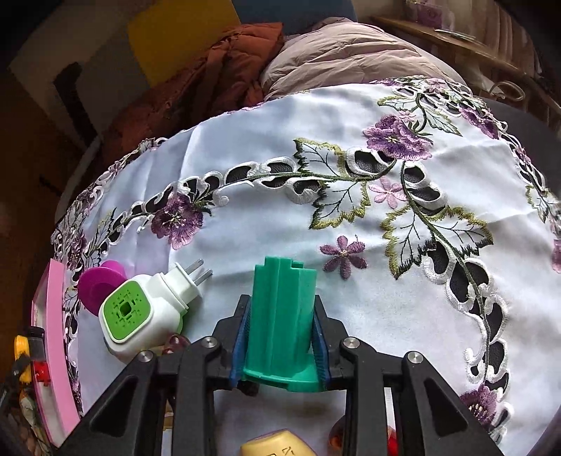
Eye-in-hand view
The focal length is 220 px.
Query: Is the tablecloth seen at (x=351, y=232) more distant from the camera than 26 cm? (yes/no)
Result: No.
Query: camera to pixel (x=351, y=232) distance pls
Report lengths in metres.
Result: 0.135 m.
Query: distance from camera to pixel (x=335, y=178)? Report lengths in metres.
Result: 0.155 m.
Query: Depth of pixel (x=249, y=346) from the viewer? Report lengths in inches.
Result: 3.6 in.
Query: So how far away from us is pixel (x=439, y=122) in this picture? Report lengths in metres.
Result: 0.153 m.
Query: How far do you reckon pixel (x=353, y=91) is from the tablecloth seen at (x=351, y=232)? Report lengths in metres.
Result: 0.188 m.
